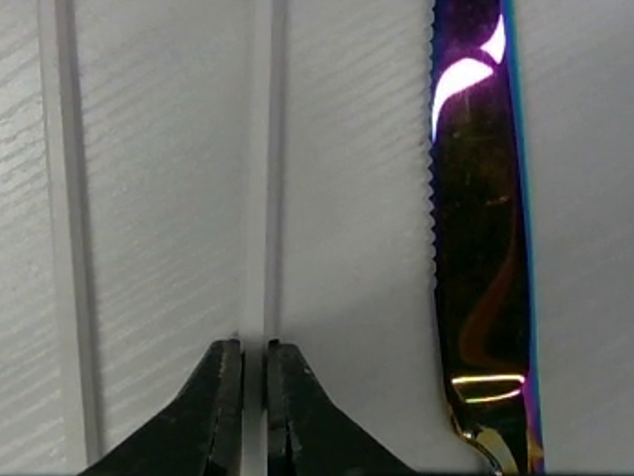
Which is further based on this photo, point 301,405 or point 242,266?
point 242,266

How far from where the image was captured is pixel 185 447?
0.088m

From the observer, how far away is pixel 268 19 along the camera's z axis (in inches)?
5.55

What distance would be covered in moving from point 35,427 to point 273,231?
6.6 centimetres

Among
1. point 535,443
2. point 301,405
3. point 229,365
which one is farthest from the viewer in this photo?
point 535,443

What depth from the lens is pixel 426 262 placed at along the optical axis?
0.149 m

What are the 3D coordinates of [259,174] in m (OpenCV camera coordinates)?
(-0.012, -0.013, 0.145)

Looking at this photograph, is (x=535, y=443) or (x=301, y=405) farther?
(x=535, y=443)

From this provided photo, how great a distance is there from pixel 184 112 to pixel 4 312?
2.20 inches

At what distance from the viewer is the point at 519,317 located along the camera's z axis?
0.147 m

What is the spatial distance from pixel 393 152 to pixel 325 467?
7.8cm

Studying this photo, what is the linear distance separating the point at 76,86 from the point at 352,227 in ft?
0.203

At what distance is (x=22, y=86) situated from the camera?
5.50 inches

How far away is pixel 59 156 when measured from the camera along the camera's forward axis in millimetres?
142

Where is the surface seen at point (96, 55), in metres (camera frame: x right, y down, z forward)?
(-0.043, -0.036, 0.140)

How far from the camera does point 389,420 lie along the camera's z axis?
153 mm

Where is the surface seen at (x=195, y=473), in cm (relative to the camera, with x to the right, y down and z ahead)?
(-1.4, 2.7, 8.0)

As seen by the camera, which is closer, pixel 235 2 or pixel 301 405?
pixel 301 405

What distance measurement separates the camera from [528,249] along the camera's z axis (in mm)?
146

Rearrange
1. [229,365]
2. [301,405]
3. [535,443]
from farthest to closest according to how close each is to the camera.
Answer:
[535,443]
[229,365]
[301,405]

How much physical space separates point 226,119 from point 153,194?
21 millimetres

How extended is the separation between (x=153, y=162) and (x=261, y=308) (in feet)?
0.121

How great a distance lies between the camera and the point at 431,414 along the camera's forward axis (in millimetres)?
153
